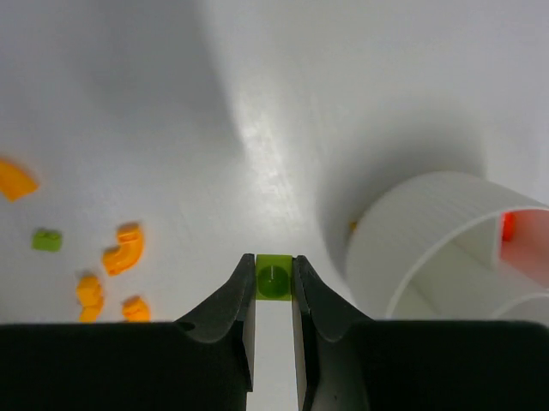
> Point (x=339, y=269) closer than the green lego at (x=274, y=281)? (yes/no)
no
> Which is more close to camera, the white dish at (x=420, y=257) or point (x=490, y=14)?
the white dish at (x=420, y=257)
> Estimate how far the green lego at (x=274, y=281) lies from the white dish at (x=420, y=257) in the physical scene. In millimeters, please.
90mm
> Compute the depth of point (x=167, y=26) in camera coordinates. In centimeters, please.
19.6cm
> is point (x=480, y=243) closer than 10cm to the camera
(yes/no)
no
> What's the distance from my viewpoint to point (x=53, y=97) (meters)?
0.200m
